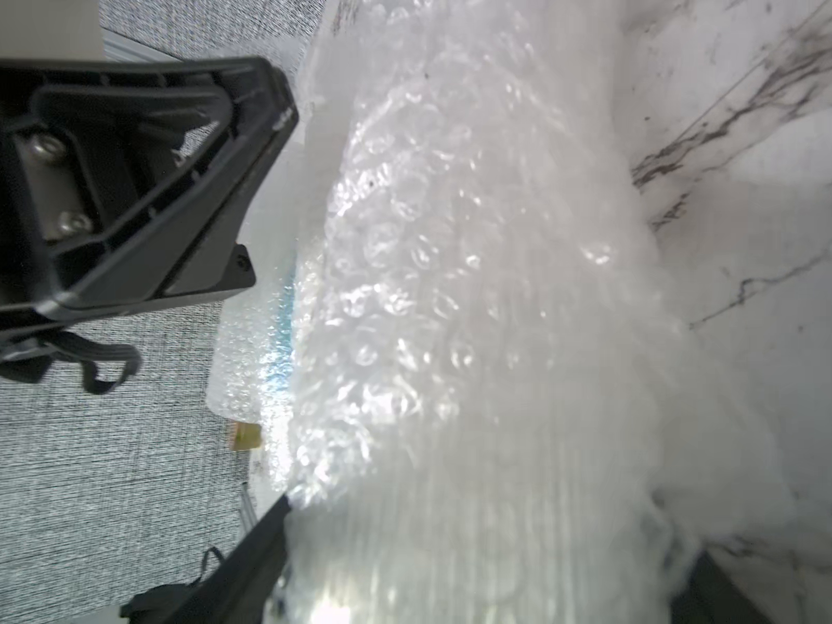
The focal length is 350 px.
Up/down to aim the gripper at the bubble wrap seen at (549,471) (camera frame):
up
lateral correction for the bubble wrap seen at (549,471):
right
